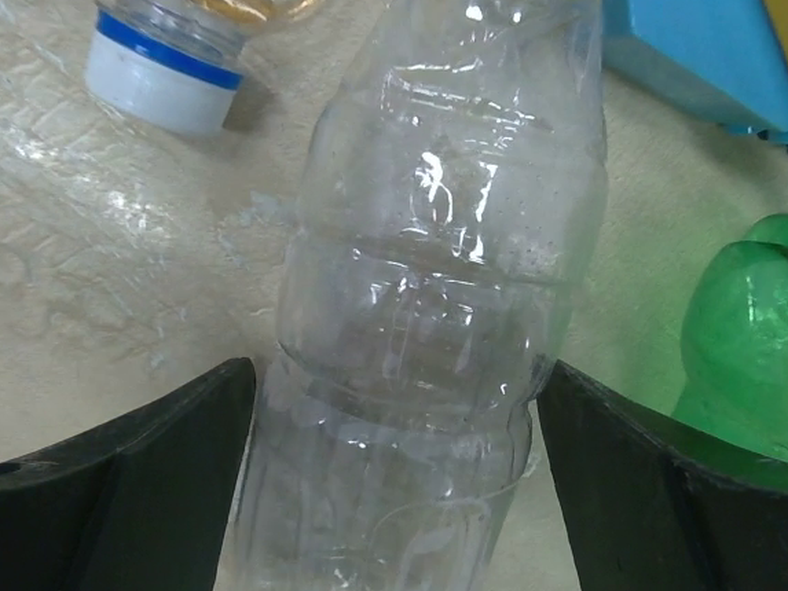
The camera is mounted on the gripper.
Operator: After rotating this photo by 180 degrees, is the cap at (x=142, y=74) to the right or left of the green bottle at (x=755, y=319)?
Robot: right
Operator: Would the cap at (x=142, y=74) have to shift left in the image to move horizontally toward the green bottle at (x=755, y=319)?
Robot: no
